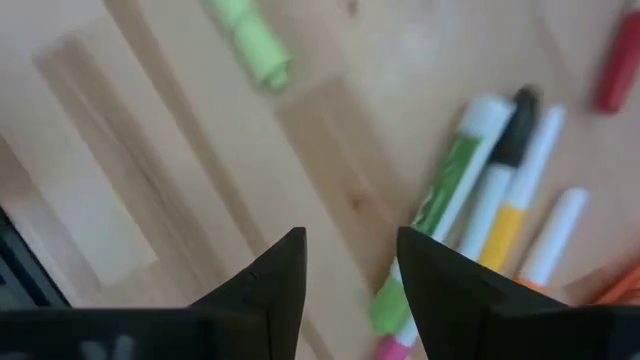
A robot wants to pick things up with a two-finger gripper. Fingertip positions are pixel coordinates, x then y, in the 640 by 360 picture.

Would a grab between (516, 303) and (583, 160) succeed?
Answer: Yes

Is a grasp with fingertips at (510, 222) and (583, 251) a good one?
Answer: No

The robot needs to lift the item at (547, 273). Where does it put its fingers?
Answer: [[507, 299], [592, 164]]

